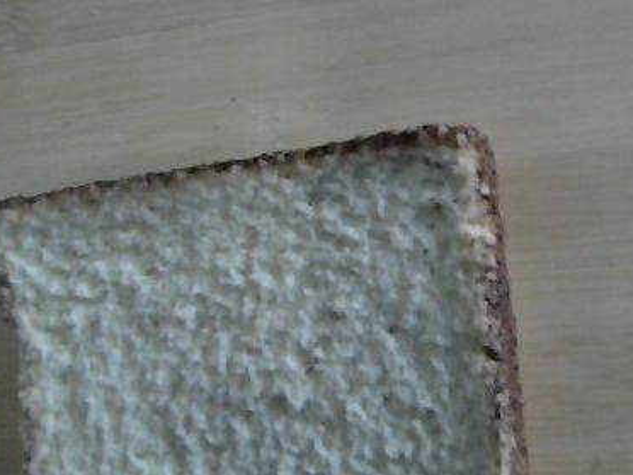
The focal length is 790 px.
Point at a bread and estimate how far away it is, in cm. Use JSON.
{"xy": [269, 387], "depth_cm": 14.2}
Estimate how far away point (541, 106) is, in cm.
16.8
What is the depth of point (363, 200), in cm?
14.4
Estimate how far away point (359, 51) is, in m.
0.177
